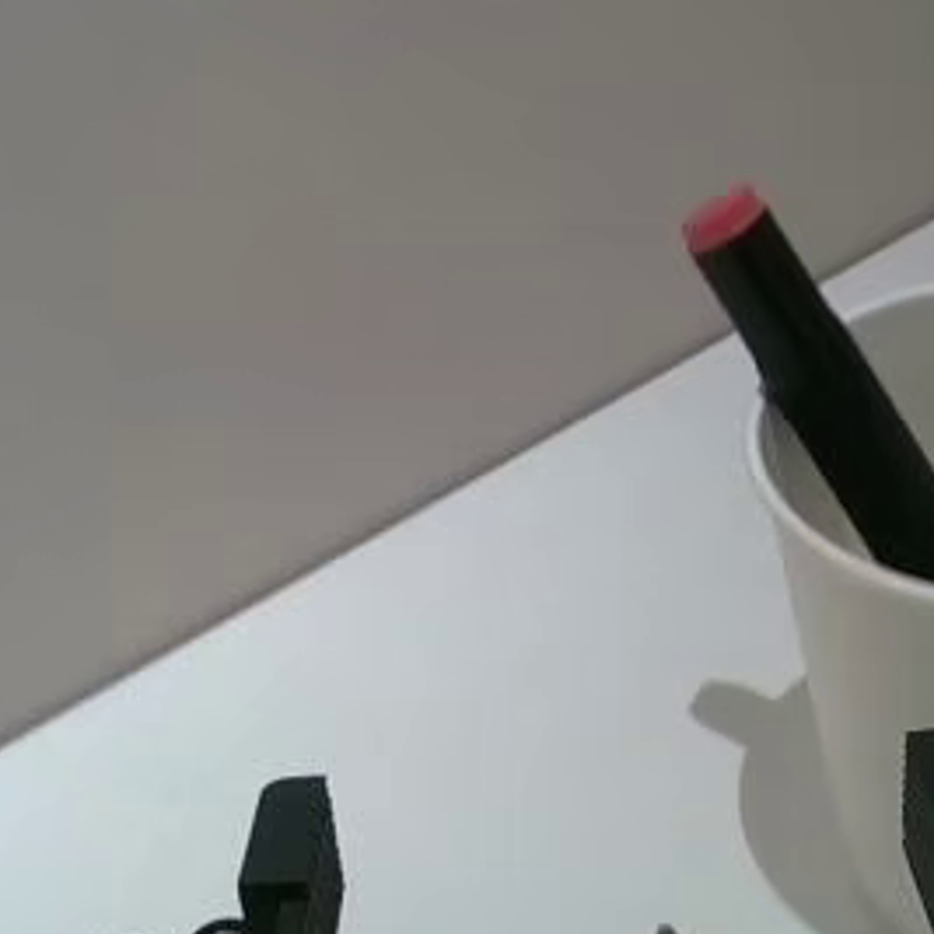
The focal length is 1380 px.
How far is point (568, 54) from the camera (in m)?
0.38
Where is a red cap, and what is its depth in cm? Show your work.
Location: (718, 222)
Opposite edges: (686, 243), (756, 197)
Size in pixels = sqrt((756 - 686)^2 + (243 - 197)^2) = 84 px
Real size: about 1.4 cm
Depth = focal length * real size / size in pixels = 1380 * 1.4 / 84 = 23.0 cm
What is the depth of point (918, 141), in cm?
48.6
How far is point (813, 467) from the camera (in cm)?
24.1
